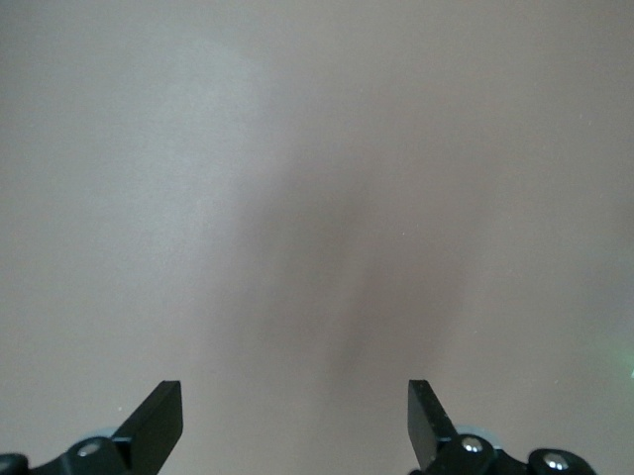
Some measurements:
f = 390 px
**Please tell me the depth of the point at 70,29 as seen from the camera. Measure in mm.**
about 342 millimetres

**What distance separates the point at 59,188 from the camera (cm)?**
about 35.7 centimetres

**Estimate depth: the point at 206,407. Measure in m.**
about 0.413 metres

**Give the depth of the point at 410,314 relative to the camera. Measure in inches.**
about 17.6 inches

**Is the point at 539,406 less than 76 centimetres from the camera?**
yes

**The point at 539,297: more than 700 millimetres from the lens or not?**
no

